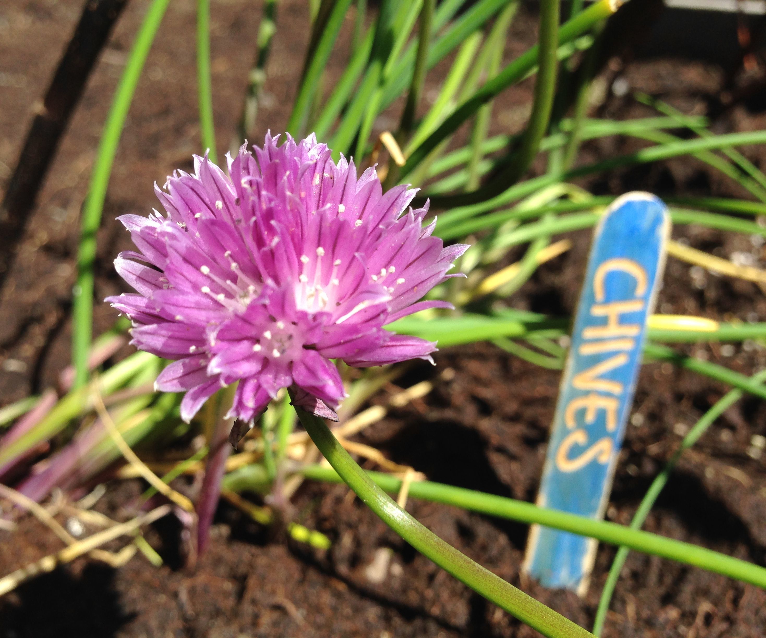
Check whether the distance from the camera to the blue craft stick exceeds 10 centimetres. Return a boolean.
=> true
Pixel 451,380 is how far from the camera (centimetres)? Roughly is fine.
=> 31 centimetres
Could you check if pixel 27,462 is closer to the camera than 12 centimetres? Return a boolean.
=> false
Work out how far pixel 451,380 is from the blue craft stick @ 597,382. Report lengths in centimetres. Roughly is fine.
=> 8 centimetres
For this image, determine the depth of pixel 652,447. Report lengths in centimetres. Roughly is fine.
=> 27 centimetres
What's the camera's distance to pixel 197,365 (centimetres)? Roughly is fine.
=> 17 centimetres
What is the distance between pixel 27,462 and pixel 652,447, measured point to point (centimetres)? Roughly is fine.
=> 18 centimetres
